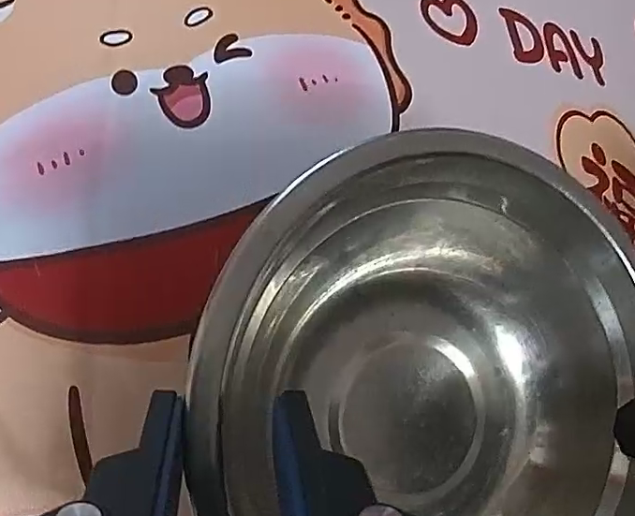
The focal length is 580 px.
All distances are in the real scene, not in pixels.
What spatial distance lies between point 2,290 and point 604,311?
0.621 ft

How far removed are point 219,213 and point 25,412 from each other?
0.086 meters

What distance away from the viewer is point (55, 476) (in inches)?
5.68

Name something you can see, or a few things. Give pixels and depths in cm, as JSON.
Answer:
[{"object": "large steel bowl", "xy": [428, 369], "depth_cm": 18.3}]

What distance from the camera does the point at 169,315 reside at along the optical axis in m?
0.167

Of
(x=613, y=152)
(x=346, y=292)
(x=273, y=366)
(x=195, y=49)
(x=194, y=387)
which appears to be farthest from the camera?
(x=613, y=152)

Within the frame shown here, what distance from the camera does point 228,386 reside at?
11.4cm

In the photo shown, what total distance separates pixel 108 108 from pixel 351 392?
12.1 centimetres

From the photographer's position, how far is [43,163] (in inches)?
6.56

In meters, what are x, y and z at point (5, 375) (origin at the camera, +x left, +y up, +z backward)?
(0.089, -0.034, -0.147)

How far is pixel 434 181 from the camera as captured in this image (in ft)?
0.526

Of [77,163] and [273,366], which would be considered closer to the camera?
[273,366]

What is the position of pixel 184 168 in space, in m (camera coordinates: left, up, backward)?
(0.042, 0.029, -0.181)

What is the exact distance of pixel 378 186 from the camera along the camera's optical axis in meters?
0.152

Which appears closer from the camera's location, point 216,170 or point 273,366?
point 273,366

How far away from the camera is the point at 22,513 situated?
138 mm

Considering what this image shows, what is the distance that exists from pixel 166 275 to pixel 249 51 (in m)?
0.090

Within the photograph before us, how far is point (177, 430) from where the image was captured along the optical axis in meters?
0.104
